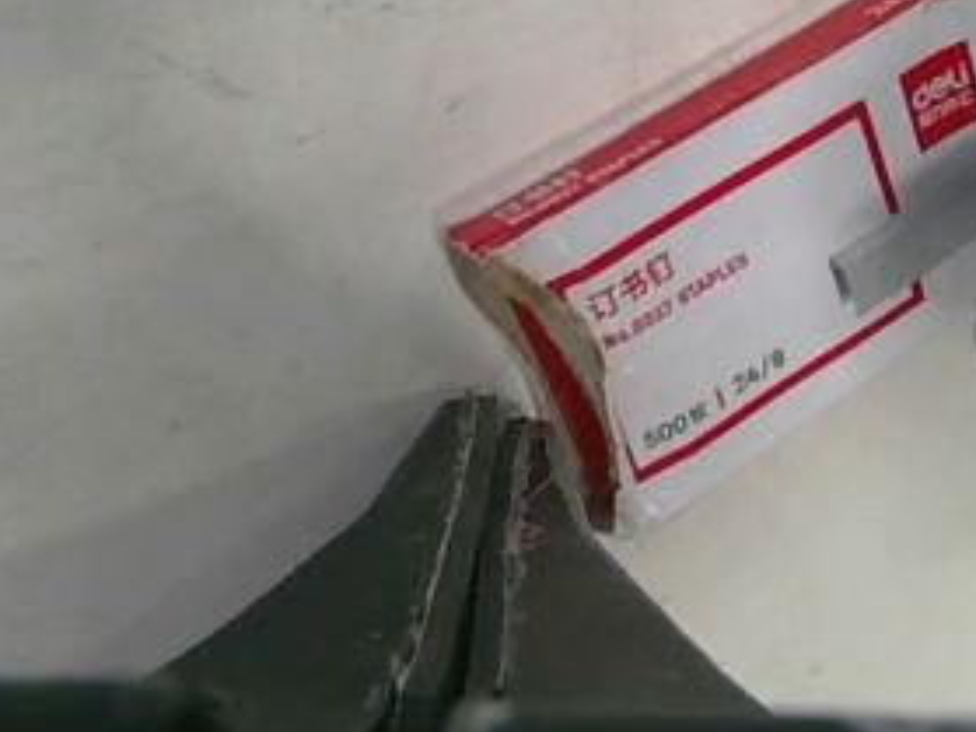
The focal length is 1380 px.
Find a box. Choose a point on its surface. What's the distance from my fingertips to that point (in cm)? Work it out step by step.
Where the fingertips would meet: at (495, 444), depth: about 14.9 cm
Box: at (732, 250), depth: about 14.8 cm
Forward = object depth - fingertip depth = 14.8 - 14.9 = -0.1 cm
Right of the fingertips: about 2.5 cm
Down from the fingertips: about -2.1 cm
Distance = sqrt(forward^2 + right^2 + down^2) = sqrt((-0.1)^2 + 2.5^2 + (-2.1)^2) = 3.3 cm
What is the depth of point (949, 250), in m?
0.163
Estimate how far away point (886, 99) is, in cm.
15.3
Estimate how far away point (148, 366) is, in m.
0.134
